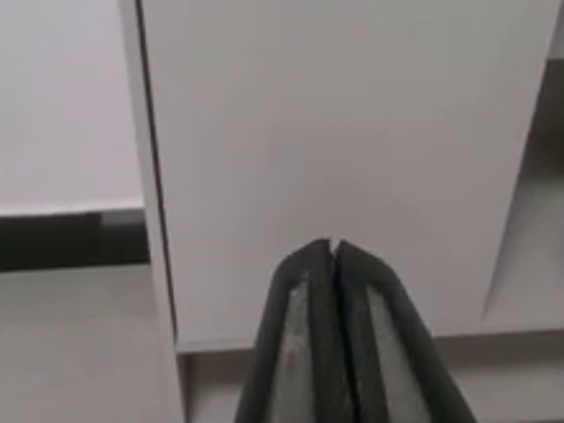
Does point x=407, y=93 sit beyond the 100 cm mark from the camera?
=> No
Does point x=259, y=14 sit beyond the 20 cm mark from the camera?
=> Yes
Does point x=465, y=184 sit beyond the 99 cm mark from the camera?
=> No
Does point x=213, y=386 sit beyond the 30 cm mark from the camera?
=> Yes
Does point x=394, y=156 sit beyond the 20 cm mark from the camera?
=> Yes
